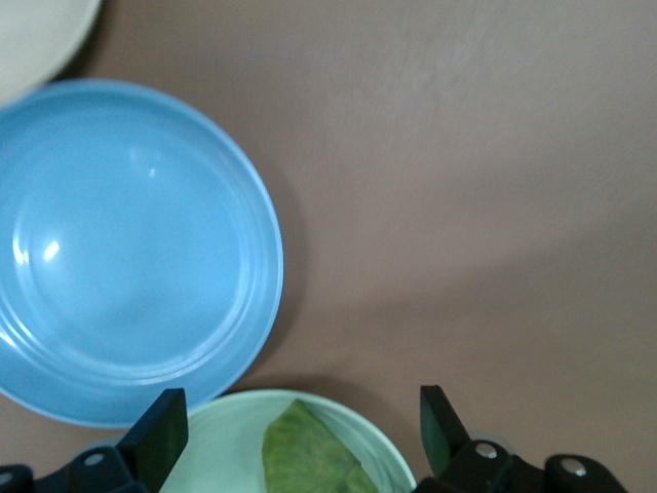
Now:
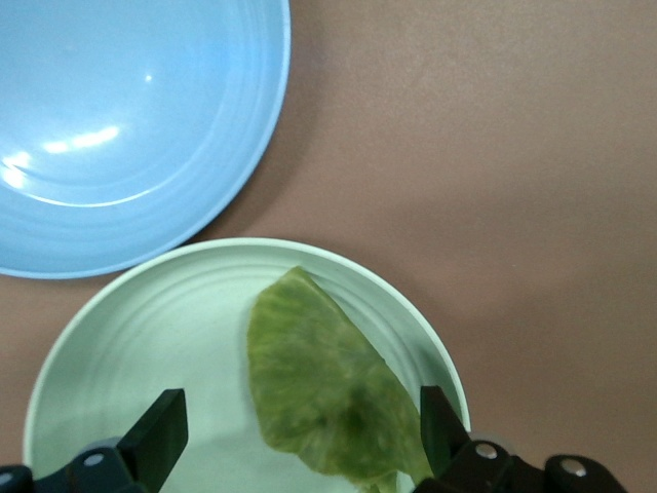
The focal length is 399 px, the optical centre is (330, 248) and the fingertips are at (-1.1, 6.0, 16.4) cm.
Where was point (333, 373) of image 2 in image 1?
[324, 475]
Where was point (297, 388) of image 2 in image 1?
[299, 486]
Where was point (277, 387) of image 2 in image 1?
[284, 485]
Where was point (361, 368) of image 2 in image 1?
[344, 471]
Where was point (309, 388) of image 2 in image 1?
[307, 486]
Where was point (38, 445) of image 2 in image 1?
out of view
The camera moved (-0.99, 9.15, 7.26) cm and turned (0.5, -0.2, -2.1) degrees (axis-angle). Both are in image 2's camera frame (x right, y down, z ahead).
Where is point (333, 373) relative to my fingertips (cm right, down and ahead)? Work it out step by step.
Same point in image 1: (324, 475)
Lens distortion: small
Without the rotation = (324, 475) rotated by (-0.5, 0.2, 2.1) degrees = (317, 479)
Parallax in y = 479 - 373 = 106 px
Pixels from centre = 479 - 248 = 231 px
Depth = (focal length * move down - pixels from centre * move ahead) / parallax = (399 * 9.15 - 231 * 7.26) / 106 = (3650.85 - 1677.06) / 106 = 1973.79 / 106 = 18.6 cm
Right of the camera = (x - centre x) * depth / focal length = (333 - 330) * 18.6 / 399 = 0.1 cm
Down from the camera = (y - centre y) * depth / focal length = (373 - 248) * 18.6 / 399 = 5.8 cm
Offset = (right, down, depth) - fingertips = (0.1, 5.8, 18.6) - (-1.1, 6.0, 16.4) = (1.2, -0.2, 2.2) cm
Between the fingers? no
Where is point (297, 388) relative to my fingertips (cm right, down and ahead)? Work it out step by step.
Same point in image 1: (299, 486)
Lens distortion: small
Without the rotation = (299, 486) rotated by (-0.5, 0.2, 2.1) degrees = (291, 489)
Parallax in y = 489 - 388 = 101 px
Pixels from centre = 489 - 248 = 241 px
Depth = (focal length * move down - pixels from centre * move ahead) / parallax = (399 * 9.15 - 241 * 7.26) / 101 = (3650.85 - 1749.66) / 101 = 1901.19 / 101 = 18.8 cm
Right of the camera = (x - centre x) * depth / focal length = (297 - 330) * 18.8 / 399 = -1.6 cm
Down from the camera = (y - centre y) * depth / focal length = (388 - 248) * 18.8 / 399 = 6.6 cm
Offset = (right, down, depth) - fingertips = (-1.6, 6.6, 18.8) - (-1.1, 6.0, 16.4) = (-0.5, 0.6, 2.4) cm
Between the fingers? no
